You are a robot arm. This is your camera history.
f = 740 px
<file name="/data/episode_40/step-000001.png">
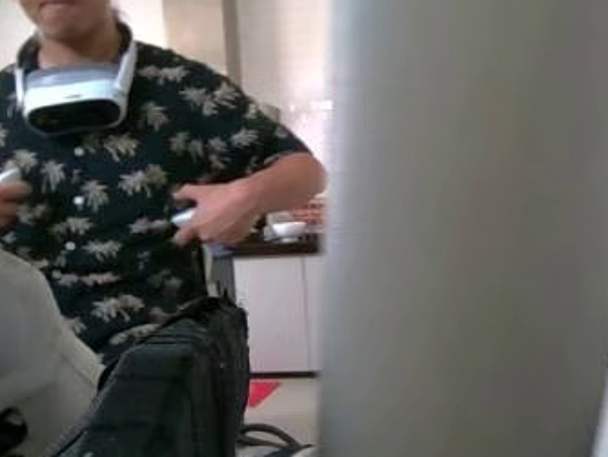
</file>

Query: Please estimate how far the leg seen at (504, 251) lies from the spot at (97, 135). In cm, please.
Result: 101.7 centimetres
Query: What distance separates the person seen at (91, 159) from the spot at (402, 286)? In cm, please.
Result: 100.8 centimetres
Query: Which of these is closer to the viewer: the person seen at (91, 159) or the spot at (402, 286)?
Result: The spot at (402, 286)
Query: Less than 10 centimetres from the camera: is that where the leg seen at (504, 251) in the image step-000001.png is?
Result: Yep
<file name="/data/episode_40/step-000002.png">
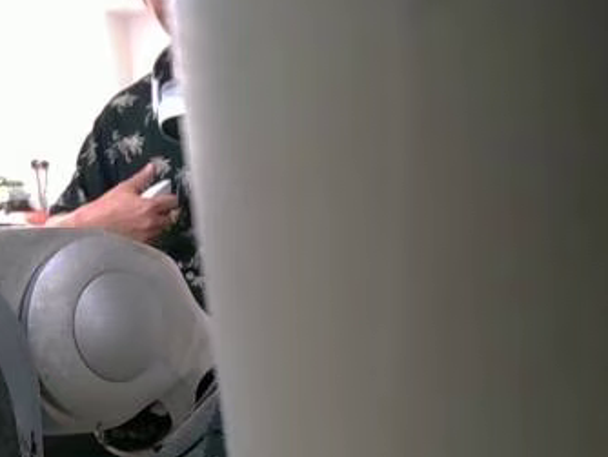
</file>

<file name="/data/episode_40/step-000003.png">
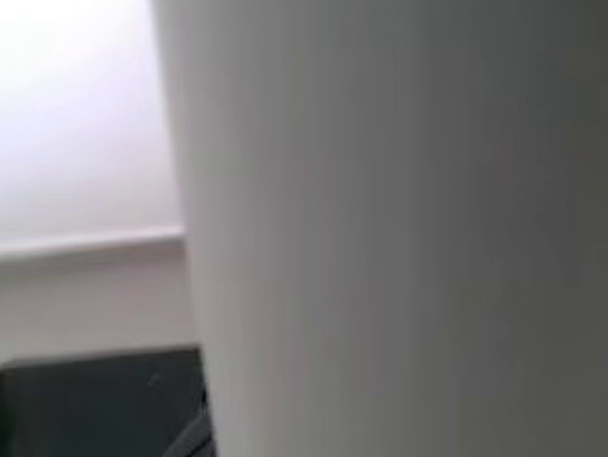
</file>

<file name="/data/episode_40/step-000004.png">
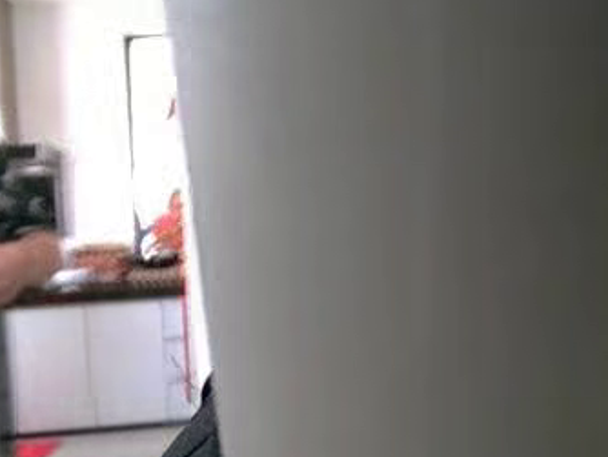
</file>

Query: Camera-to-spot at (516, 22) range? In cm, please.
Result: 4.0 centimetres
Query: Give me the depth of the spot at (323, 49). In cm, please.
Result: 4.5 centimetres
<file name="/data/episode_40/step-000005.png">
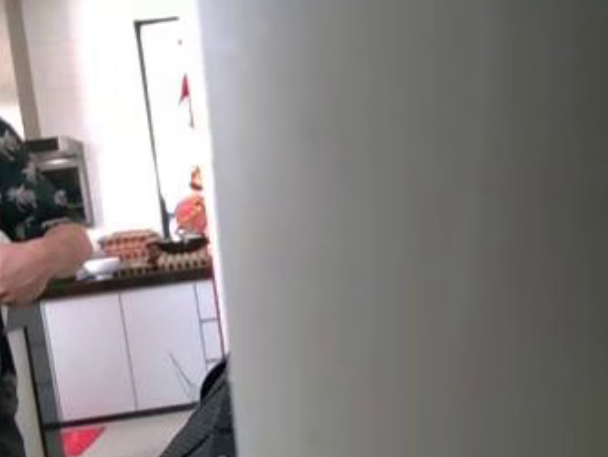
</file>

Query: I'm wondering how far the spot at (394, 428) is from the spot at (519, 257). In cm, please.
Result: 1.5 centimetres
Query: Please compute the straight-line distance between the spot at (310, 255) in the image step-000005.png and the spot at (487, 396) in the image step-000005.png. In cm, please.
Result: 1.5 centimetres
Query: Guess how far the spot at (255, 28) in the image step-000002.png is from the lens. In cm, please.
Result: 5.0 centimetres
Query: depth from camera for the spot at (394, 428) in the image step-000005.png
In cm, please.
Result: 5.1 centimetres
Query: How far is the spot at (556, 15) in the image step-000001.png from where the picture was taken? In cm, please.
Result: 6.2 centimetres
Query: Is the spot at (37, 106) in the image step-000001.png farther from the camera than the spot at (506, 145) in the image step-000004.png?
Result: Yep
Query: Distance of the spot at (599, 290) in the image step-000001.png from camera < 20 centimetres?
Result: Yep
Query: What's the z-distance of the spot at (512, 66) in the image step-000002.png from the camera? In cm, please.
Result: 4.4 centimetres
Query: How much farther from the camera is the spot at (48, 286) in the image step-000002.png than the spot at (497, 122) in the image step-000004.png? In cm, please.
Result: 19.0 centimetres
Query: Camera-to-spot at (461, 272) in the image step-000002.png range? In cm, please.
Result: 4.8 centimetres
